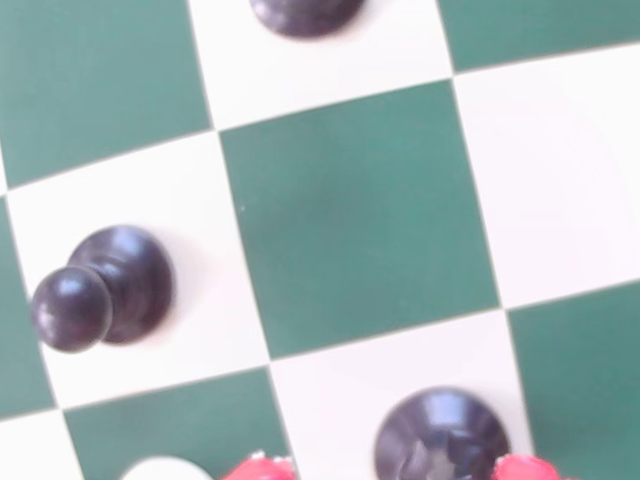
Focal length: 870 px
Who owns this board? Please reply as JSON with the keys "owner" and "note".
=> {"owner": null, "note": "The photo doesn't show who owns the board."}
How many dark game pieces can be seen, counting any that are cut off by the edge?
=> Three dark pieces
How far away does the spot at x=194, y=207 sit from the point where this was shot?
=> It's 13.6 cm away.
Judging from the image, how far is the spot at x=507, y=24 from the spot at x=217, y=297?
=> 6.3 cm
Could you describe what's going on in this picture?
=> This is a close view from above of a green and white checkered board with some dark, glossy chess pieces on its white squares. Part of something white and rounded shows at the bottom edge, along with two red tips that look like the ends of a gripper. The picture is bright and slightly blurry.
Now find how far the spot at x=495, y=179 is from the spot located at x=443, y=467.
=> The distance is about 4.5 cm.
